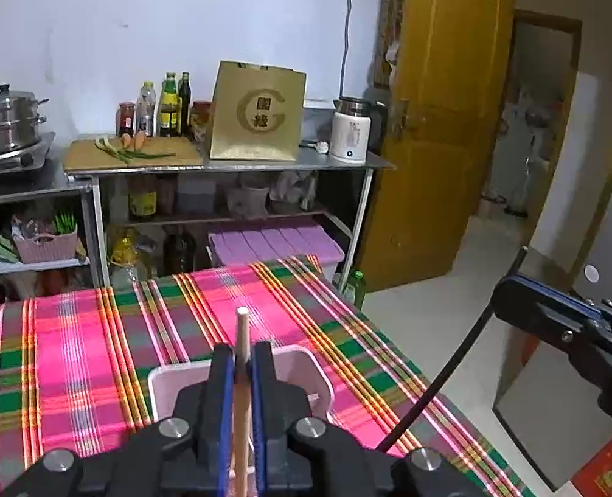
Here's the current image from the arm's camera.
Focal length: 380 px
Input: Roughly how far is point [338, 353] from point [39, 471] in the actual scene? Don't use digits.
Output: twenty inches
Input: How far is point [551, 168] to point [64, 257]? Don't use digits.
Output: one hundred twenty-seven inches
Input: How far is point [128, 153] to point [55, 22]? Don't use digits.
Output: twenty-seven inches
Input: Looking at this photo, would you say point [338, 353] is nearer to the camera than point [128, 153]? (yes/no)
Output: yes
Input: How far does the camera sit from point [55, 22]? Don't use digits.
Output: thirty-nine inches
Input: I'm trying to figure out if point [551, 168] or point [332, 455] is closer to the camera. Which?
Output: point [332, 455]
